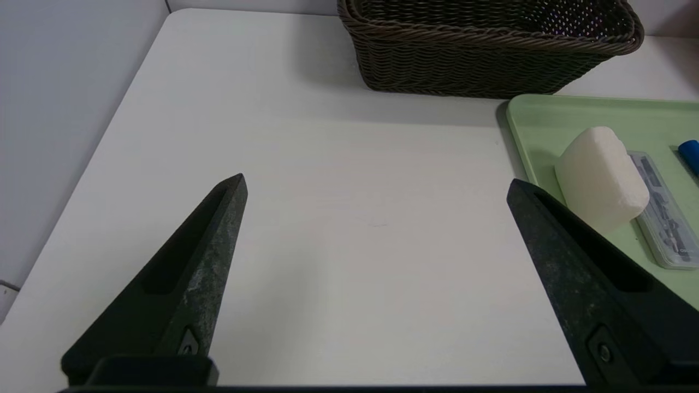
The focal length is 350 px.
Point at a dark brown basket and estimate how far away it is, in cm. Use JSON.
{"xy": [472, 48], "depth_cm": 32.9}
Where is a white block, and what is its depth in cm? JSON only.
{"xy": [600, 182], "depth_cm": 29.0}
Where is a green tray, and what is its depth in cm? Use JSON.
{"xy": [653, 124], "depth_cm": 40.4}
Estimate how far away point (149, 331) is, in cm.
6.5
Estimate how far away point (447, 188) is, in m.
0.340
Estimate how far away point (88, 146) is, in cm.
33.8
